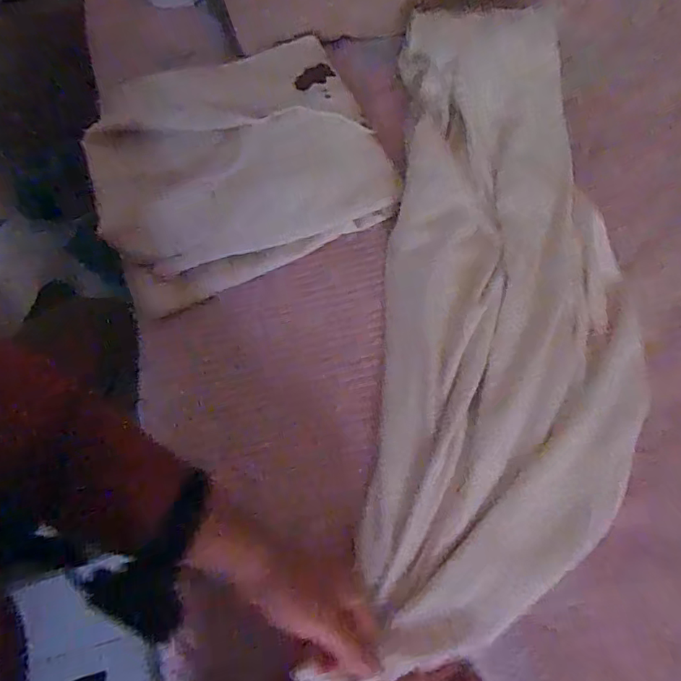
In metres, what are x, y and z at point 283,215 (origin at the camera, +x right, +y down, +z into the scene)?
(-0.065, -0.144, 0.598)

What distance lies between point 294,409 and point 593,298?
31.8 cm

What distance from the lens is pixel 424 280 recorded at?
0.555m

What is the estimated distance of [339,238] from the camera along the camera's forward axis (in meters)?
0.596

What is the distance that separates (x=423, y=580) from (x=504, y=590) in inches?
2.57

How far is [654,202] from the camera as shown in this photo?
637 mm

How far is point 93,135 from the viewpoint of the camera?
2.073 ft

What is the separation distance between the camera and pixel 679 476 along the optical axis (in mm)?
510

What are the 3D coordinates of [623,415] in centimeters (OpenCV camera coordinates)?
(25.6, 6.6, 49.5)

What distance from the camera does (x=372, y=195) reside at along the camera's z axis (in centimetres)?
60.2

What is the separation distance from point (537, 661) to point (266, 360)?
352mm

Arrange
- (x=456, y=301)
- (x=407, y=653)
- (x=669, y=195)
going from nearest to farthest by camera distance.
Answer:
(x=407, y=653), (x=456, y=301), (x=669, y=195)

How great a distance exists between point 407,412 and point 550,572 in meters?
0.174

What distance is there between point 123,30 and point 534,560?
936 mm

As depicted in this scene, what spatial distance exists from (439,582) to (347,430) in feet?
0.500

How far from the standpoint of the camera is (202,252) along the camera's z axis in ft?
1.895

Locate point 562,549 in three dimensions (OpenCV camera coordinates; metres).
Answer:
(0.184, 0.172, 0.459)

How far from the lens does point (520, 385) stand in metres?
0.502

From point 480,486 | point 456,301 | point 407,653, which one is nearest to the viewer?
point 407,653

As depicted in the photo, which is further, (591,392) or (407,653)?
(591,392)

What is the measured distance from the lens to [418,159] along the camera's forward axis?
58.7cm

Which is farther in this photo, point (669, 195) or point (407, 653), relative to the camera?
point (669, 195)
